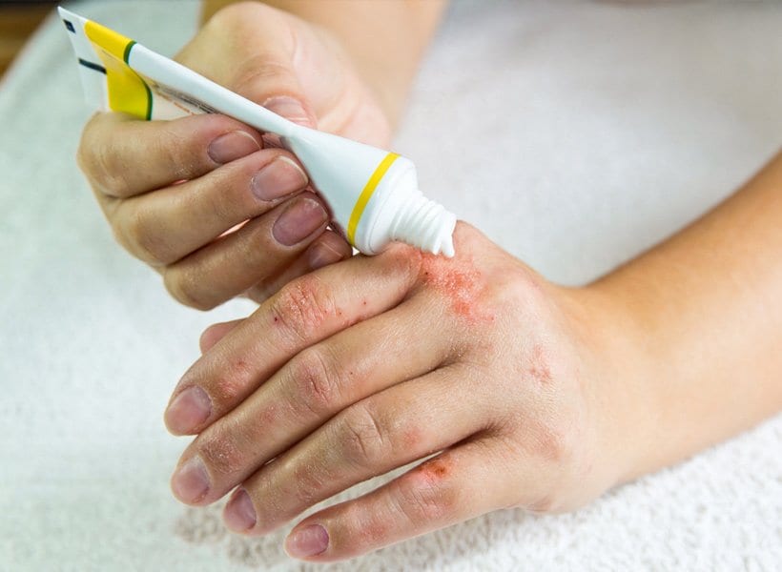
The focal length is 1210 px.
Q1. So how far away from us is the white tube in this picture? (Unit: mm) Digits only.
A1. 330

